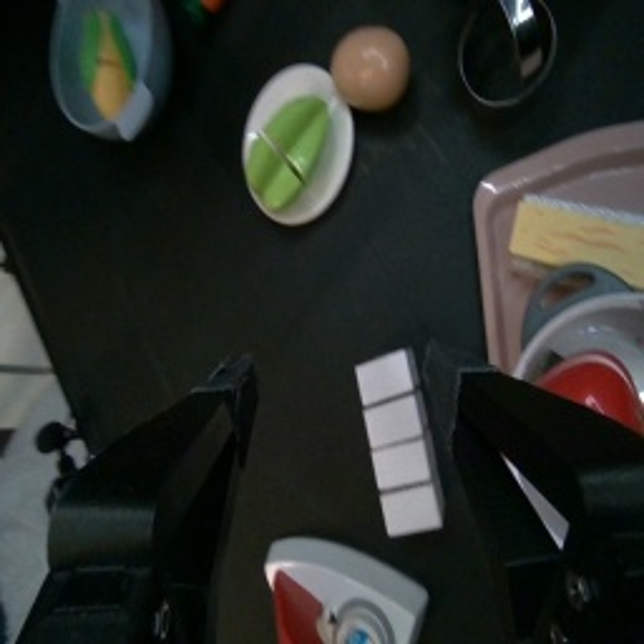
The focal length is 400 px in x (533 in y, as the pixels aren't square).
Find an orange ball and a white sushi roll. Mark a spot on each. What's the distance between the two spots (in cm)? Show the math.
Orange ball: pixel (373, 66), depth ~ 30.2 cm
White sushi roll: pixel (403, 449), depth ~ 27.2 cm
Gap in the image plane ~ 21.3 cm
Depth gap = 30.2 - 27.2 = 3.0 cm
Distance = sqrt(gap in the image plane**2 + depth gap**2) = sqrt(21.3**2 + 3.0**2) = 21.5 cm
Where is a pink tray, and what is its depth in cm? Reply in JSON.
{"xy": [564, 182], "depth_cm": 27.5}
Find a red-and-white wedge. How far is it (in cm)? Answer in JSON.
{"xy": [353, 605], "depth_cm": 28.7}
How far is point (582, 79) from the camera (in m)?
0.276
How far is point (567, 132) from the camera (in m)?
0.277
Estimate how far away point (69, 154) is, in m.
0.462
